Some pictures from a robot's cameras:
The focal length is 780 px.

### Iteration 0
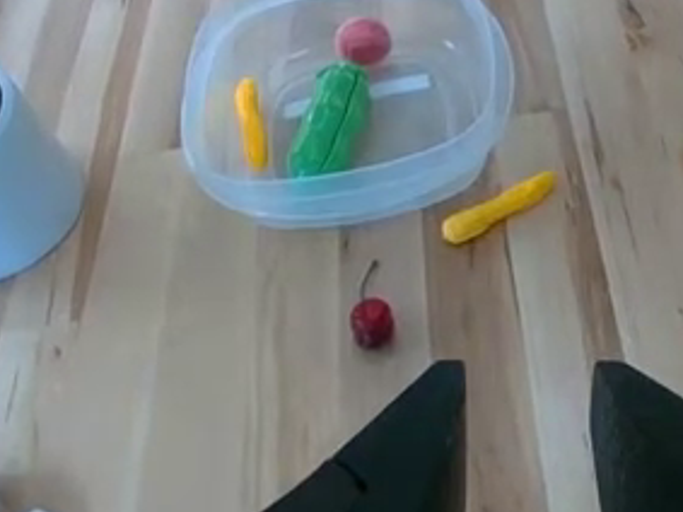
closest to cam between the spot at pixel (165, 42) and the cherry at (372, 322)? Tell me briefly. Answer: Looks like the cherry at (372, 322).
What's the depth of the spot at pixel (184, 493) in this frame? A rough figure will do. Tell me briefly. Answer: Around 36 cm.
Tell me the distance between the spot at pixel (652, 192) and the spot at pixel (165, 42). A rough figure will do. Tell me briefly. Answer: Close to 34 cm.
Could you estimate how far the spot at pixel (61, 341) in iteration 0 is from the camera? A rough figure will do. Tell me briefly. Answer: Estimated at 42 cm.
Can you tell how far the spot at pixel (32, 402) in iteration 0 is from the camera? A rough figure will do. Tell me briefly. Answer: Somewhere near 41 cm.

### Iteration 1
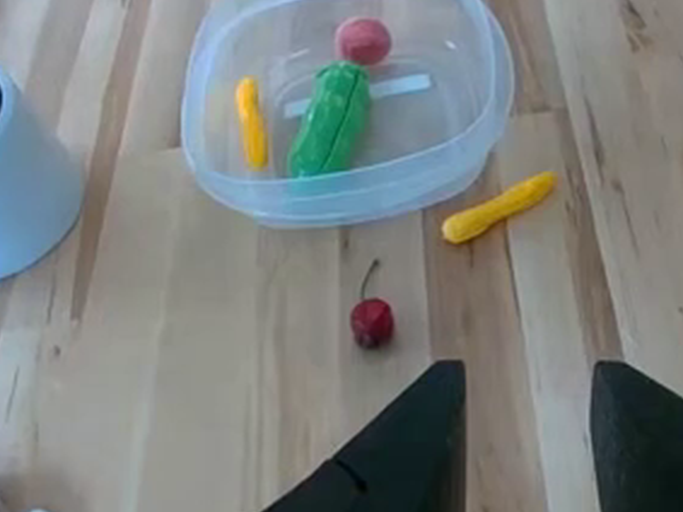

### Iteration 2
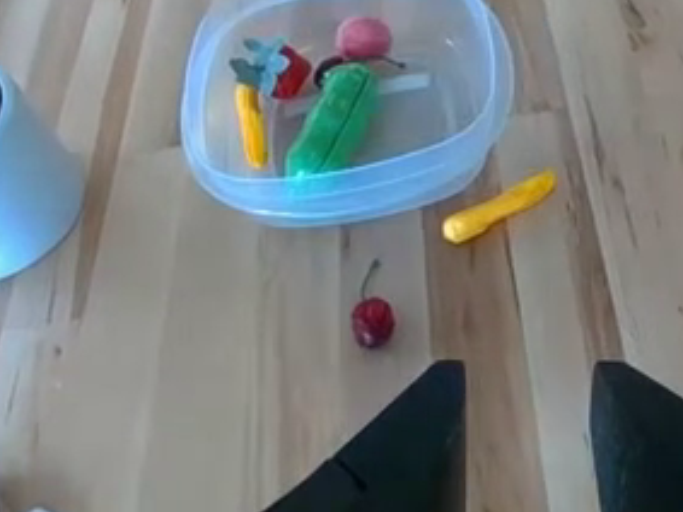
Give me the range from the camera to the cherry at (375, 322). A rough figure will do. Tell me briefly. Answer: Somewhere near 37 cm.
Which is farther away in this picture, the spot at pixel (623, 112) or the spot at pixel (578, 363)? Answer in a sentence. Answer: That would be the spot at pixel (623, 112).

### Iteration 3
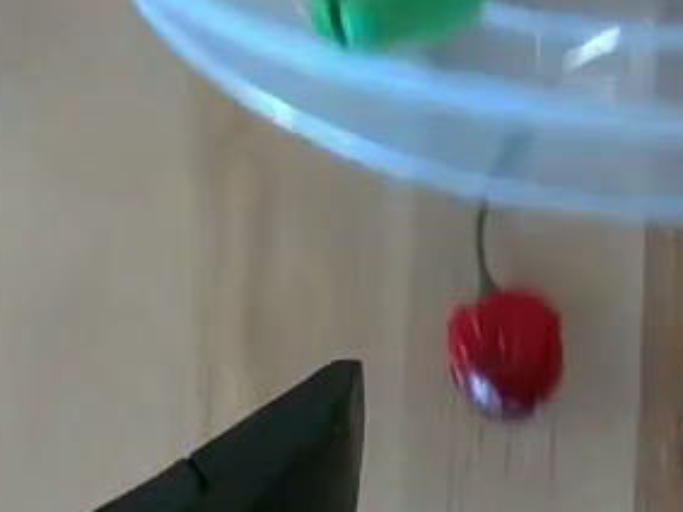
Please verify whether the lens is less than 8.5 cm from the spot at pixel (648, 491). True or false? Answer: false

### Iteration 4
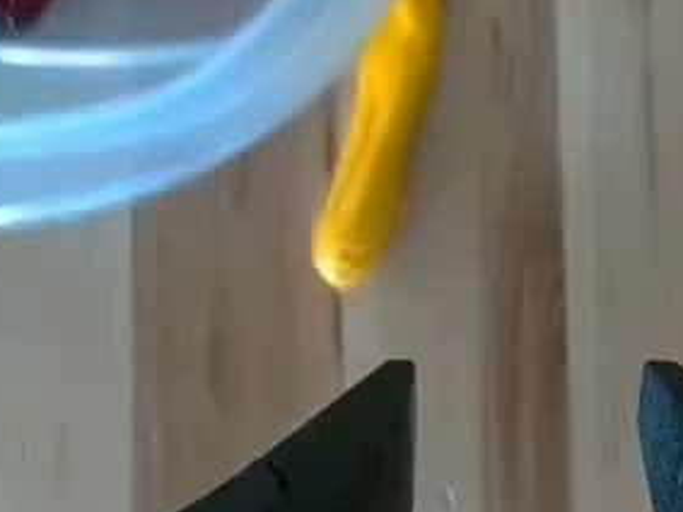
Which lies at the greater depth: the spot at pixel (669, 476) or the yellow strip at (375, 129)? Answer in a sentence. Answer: The yellow strip at (375, 129) is the farther one.
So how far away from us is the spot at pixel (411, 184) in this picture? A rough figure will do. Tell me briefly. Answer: 16 cm from the camera.
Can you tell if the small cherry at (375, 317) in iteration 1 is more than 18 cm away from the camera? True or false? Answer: true
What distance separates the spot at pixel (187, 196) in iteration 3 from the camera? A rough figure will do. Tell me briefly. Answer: 16 cm from the camera.
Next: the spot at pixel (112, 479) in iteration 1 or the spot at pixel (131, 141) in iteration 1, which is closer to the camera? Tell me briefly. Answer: The spot at pixel (112, 479) in iteration 1.
